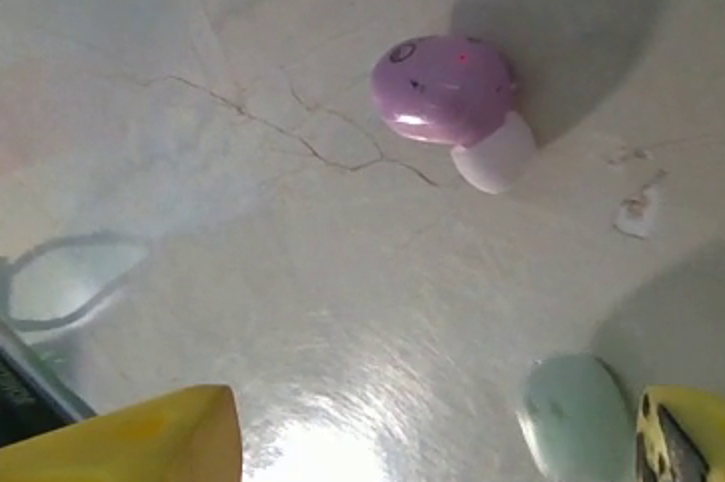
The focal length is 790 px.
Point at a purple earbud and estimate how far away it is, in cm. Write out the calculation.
Location: (441, 87)
Edges: (389, 51), (533, 150)
Size in the image = √((533 − 389)² + (150 − 51)²) = 175 px
Actual size ≈ 2.5 cm
Distance = focal length × actual size ÷ size in the image = 790 × 2.5 ÷ 175 = 11.3 cm
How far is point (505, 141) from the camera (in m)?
0.11
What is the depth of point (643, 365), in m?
0.12
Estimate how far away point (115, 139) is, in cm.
20.5
